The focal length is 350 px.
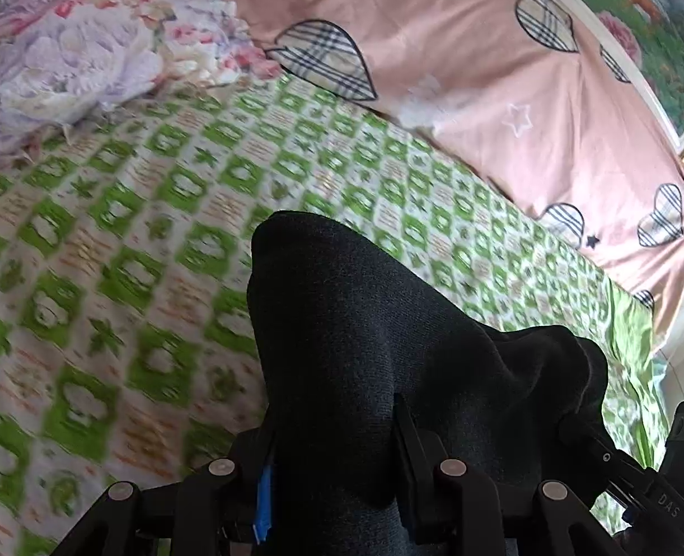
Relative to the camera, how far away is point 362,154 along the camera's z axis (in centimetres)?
43.0

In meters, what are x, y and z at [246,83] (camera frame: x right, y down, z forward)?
(-0.130, -0.272, 0.411)

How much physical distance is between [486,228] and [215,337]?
430mm

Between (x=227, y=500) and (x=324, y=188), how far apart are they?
32.2 centimetres

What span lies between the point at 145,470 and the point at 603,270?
935 mm

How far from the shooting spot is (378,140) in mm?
463

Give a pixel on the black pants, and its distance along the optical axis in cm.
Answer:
(344,362), 9.5 cm

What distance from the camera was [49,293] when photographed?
0.502 feet

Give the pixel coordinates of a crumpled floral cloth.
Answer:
(53, 65)

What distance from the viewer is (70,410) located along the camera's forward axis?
0.420 feet

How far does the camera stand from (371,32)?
0.409 metres

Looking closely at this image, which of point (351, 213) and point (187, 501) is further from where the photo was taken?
point (351, 213)

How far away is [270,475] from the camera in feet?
0.245

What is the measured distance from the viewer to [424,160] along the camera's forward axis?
0.489 meters

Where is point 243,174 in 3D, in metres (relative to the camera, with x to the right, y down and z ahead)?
(-0.091, -0.097, 0.302)

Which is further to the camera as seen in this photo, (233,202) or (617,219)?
(617,219)

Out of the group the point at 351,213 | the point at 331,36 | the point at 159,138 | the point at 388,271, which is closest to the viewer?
the point at 388,271

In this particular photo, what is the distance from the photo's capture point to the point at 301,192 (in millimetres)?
329

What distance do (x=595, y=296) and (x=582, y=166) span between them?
0.927 feet
